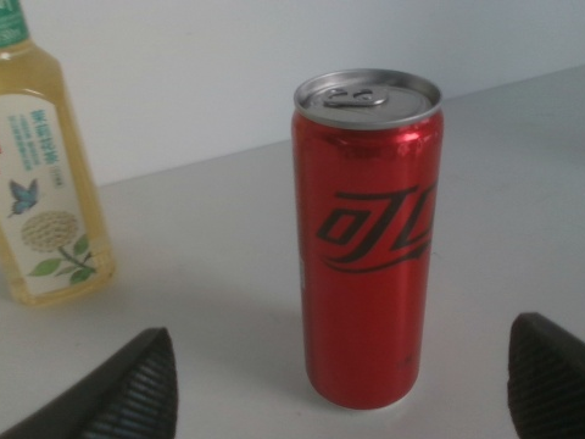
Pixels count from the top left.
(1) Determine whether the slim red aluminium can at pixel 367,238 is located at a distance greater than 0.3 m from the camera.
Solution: Nope
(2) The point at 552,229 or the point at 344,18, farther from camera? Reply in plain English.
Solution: The point at 344,18 is further away.
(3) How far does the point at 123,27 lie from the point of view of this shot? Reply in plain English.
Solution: 0.420 m.
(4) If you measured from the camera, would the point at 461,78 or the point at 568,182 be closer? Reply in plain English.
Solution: The point at 568,182 sits closer.
